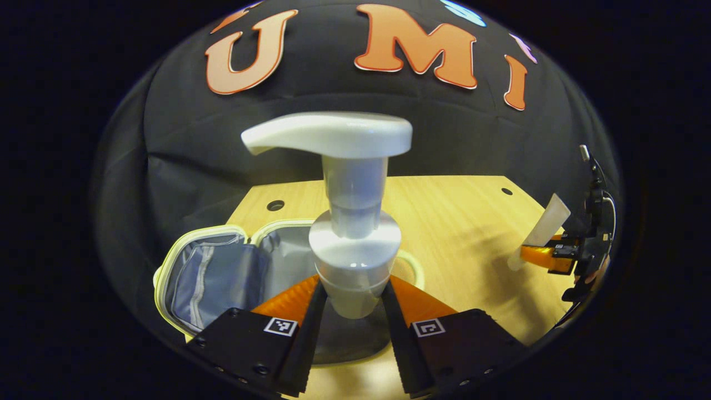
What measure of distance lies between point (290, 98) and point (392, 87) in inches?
11.05

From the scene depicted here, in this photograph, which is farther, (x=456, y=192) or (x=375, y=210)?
(x=456, y=192)

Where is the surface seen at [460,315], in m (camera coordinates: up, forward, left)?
(-0.065, 0.061, -0.054)

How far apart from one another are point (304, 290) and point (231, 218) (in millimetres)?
483

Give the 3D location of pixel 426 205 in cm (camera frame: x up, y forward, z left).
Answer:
(-0.9, 51.1, -21.9)

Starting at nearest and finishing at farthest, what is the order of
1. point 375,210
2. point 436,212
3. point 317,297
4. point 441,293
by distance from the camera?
point 375,210
point 317,297
point 441,293
point 436,212

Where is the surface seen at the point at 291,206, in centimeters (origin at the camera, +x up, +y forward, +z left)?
(-1.1, 50.7, 18.9)

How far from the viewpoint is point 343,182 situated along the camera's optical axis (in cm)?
6.4

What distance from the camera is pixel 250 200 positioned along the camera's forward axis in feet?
1.733

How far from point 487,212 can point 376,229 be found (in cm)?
56.9

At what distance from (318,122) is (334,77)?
46.2cm

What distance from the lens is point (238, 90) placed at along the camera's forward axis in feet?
1.057

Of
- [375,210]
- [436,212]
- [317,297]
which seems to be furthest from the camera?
[436,212]

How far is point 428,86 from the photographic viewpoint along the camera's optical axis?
0.376 meters

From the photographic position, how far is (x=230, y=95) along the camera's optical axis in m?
0.327

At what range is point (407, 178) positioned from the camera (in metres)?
0.637

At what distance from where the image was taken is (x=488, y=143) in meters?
0.515

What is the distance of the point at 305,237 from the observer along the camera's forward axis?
0.346 metres

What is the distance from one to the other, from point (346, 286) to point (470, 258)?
1.270 ft

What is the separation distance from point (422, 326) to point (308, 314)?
0.061 m

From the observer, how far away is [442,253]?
0.366 metres

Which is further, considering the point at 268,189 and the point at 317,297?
the point at 268,189
